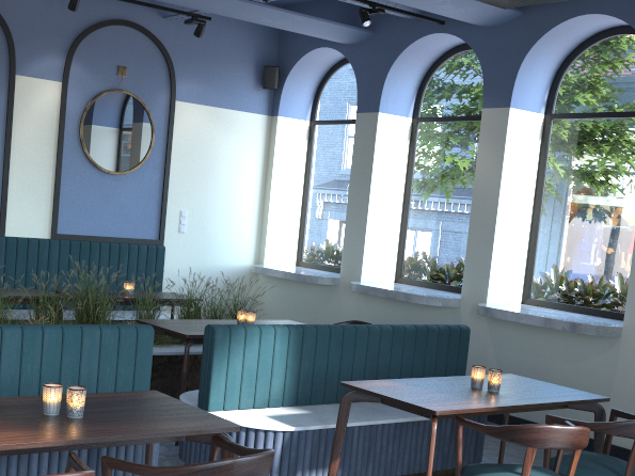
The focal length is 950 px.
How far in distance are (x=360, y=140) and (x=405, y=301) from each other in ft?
5.73

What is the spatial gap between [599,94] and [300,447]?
4.50m

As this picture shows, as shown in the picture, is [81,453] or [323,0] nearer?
[81,453]

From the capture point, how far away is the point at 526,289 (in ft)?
28.4

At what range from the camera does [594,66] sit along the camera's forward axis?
27.2ft

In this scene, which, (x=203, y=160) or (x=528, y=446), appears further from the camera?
(x=203, y=160)

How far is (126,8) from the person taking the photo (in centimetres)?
953

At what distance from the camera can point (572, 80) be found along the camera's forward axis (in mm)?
8460

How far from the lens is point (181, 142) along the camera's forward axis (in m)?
10.1

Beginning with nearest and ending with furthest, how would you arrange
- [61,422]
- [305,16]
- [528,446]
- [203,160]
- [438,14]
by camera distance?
[61,422] < [528,446] < [438,14] < [305,16] < [203,160]

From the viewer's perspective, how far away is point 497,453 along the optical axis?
23.3 feet

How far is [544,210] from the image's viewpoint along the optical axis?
28.2 ft

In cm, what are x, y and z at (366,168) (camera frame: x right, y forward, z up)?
(48, 960, 69)

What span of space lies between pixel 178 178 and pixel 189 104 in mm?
799

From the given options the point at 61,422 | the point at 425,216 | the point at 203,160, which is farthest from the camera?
the point at 203,160

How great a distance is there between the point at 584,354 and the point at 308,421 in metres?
3.04

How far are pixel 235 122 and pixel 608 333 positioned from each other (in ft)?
16.0

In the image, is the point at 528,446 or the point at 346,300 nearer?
the point at 528,446

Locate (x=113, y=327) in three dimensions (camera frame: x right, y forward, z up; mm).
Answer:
(-1085, 4955, -473)

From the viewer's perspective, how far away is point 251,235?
10779mm

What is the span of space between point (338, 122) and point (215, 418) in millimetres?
7106

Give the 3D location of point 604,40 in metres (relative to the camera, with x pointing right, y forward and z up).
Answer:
(2.37, 8.25, 1.63)

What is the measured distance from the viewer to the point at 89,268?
30.8ft
